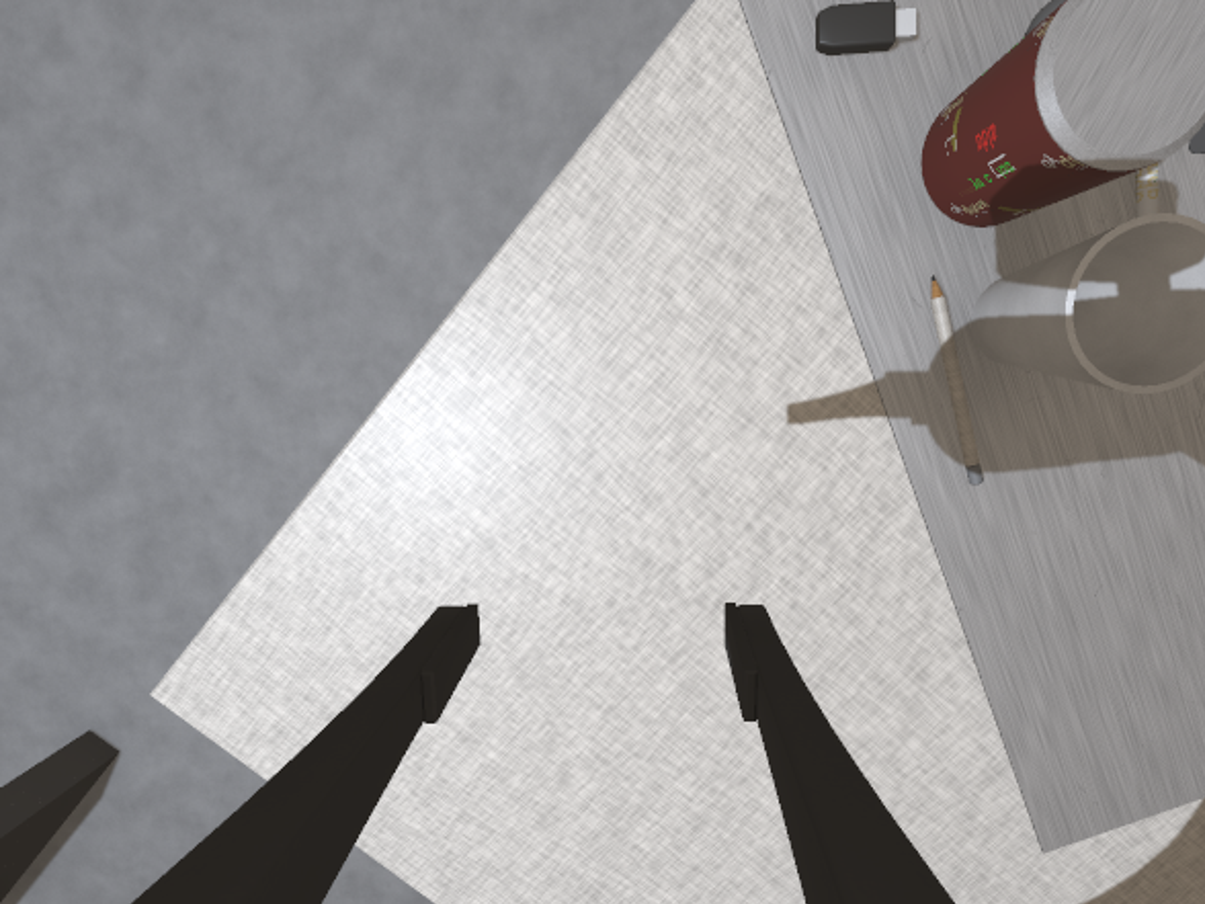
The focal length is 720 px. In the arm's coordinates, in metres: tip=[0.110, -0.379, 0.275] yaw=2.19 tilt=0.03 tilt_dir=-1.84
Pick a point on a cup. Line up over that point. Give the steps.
Cup: pixel (1122, 306)
Where the gripper would land: (640, 457)
Error right in the picture ≈ 0.224 m
Error up in the picture ≈ 0.078 m
Picture right, in the arm's axes = (cos(yaw), sin(yaw)) = (cos(2.19), sin(2.19)) = (-0.580, 0.814)
Picture up, in the arm's axes = (-sin(yaw), cos(yaw)) = (-0.814, -0.580)
Move = error right × picture right + error up × picture up = 0.224 × (-0.580, 0.814) + 0.078 × (-0.814, -0.580) = (-0.193, 0.137) m
New position = tip + move = (0.110, -0.379) + (-0.193, 0.137) = (-0.083, -0.242) m
Length of the move = √((-0.193)² + 0.137²) = 0.237 m
Lined up already (within 0.02 m)? 0.237 ≥ 0.02, so no
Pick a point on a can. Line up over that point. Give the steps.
Can: pixel (1076, 107)
Where the gripper would land: (640, 457)
Error right in the picture ≈ 0.156 m
Error up in the picture ≈ 0.140 m
Picture right, in the arm's axes = (cos(yaw), sin(yaw)) = (cos(2.19), sin(2.19)) = (-0.580, 0.814)
Picture up, in the arm's axes = (-sin(yaw), cos(yaw)) = (-0.814, -0.580)
Move = error right × picture right + error up × picture up = 0.156 × (-0.580, 0.814) + 0.140 × (-0.814, -0.580) = (-0.204, 0.046) m
New position = tip + move = (0.110, -0.379) + (-0.204, 0.046) = (-0.094, -0.333) m
Length of the move = √((-0.204)² + 0.046²) = 0.209 m
Lined up already (within 0.02 m)? 0.209 ≥ 0.02, so no
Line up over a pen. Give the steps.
Pen: pixel (956, 384)
Where the gripper would land: (640, 457)
Error right in the picture ≈ 0.168 m
Error up in the picture ≈ 0.041 m
Picture right, in the arm's axes = (cos(yaw), sin(yaw)) = (cos(2.19), sin(2.19)) = (-0.580, 0.814)
Picture up, in the arm's axes = (-sin(yaw), cos(yaw)) = (-0.814, -0.580)
Move = error right × picture right + error up × picture up = 0.168 × (-0.580, 0.814) + 0.041 × (-0.814, -0.580) = (-0.131, 0.113) m
New position = tip + move = (0.110, -0.379) + (-0.131, 0.113) = (-0.021, -0.266) m
Length of the move = √((-0.131)² + 0.113²) = 0.173 m
Lined up already (within 0.02 m)? 0.173 ≥ 0.02, so no
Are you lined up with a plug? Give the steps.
Plug: pixel (863, 27)
Where the gripper would land: (640, 457)
Error right in the picture ≈ 0.109 m
Error up in the picture ≈ 0.211 m
Picture right, in the arm's axes = (cos(yaw), sin(yaw)) = (cos(2.19), sin(2.19)) = (-0.580, 0.814)
Picture up, in the arm's axes = (-sin(yaw), cos(yaw)) = (-0.814, -0.580)
Move = error right × picture right + error up × picture up = 0.109 × (-0.580, 0.814) + 0.211 × (-0.814, -0.580) = (-0.235, -0.034) m
New position = tip + move = (0.110, -0.379) + (-0.235, -0.034) = (-0.125, -0.413) m
Length of the move = √((-0.235)² + (-0.034)²) = 0.237 m
Lined up (within 0.02 m)? 0.237 ≥ 0.02, so no
